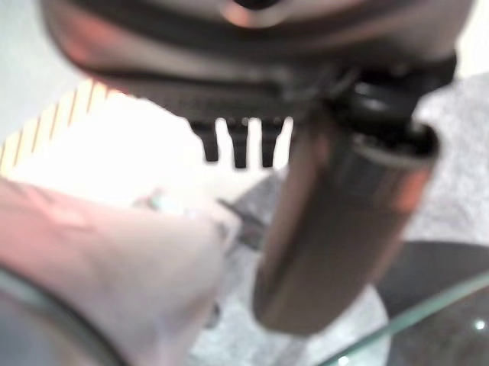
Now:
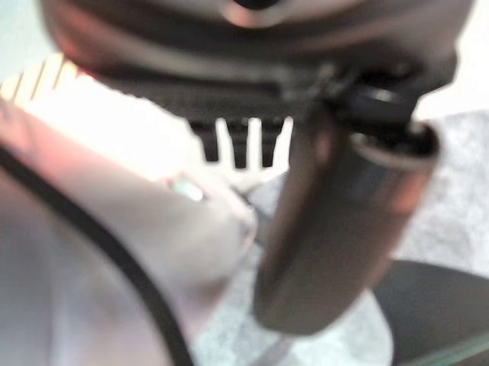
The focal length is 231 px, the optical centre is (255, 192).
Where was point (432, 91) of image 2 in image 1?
on the gripper
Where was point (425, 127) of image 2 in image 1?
on the gripper
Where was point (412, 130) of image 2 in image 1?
on the gripper
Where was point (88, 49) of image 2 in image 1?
on the gripper
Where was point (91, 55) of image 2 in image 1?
on the gripper
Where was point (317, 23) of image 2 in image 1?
on the gripper
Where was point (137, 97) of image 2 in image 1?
on the gripper
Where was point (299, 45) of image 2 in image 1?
on the gripper
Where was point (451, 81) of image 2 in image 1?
on the gripper
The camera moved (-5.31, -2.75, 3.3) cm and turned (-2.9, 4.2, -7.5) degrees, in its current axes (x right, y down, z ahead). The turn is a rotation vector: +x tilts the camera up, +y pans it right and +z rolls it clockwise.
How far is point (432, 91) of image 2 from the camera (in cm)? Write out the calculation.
Same point in image 1: it moves with the camera, so can't triangulate
Depth ≈ 4.8 cm
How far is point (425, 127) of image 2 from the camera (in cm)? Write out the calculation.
Same point in image 1: it moves with the camera, so can't triangulate
Depth ≈ 5.1 cm
